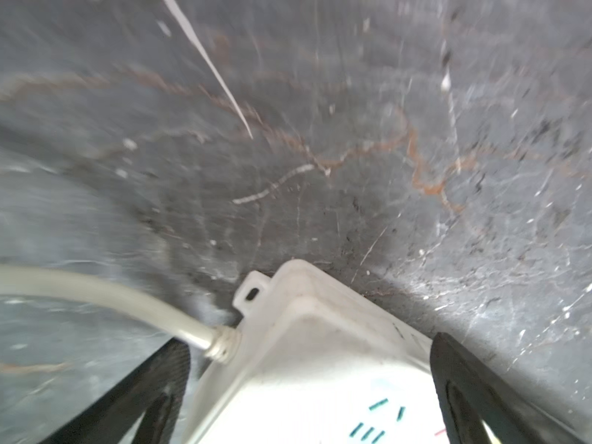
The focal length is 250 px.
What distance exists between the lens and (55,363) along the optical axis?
108 millimetres

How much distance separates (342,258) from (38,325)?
11.9 centimetres

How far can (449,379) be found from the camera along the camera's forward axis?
8.0 cm

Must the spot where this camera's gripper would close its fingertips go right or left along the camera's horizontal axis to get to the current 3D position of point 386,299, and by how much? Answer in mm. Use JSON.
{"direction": "right", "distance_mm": 39}

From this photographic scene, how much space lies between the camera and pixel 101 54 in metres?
0.075

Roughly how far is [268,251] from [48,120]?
8.0 centimetres

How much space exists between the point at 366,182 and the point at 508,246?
8.7 cm

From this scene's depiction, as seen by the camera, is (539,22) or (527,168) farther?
(527,168)

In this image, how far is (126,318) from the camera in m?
0.105

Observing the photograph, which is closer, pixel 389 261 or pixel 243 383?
pixel 243 383

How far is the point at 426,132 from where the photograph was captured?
0.095 metres

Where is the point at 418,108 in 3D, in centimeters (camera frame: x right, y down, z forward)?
(4.8, -4.1, 9.2)

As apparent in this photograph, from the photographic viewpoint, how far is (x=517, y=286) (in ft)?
0.429

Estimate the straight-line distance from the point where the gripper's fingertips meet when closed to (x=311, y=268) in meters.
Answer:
0.029

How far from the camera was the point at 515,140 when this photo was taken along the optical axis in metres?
0.101

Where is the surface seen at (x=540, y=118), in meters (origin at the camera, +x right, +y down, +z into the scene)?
(0.107, -0.042, 0.099)

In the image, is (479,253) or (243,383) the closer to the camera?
(243,383)

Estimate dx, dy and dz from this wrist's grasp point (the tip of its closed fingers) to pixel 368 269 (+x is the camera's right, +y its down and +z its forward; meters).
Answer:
(0.028, -0.026, 0.017)

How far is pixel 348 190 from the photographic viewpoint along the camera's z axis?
0.325 feet

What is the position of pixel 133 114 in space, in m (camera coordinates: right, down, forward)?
(-0.051, -0.032, 0.081)

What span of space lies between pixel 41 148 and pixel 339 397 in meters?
0.126

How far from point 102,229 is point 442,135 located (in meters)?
0.133

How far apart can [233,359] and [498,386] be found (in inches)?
3.22

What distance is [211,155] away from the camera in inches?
3.48

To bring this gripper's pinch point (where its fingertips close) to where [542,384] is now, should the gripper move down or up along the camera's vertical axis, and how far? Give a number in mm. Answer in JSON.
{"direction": "down", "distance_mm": 59}
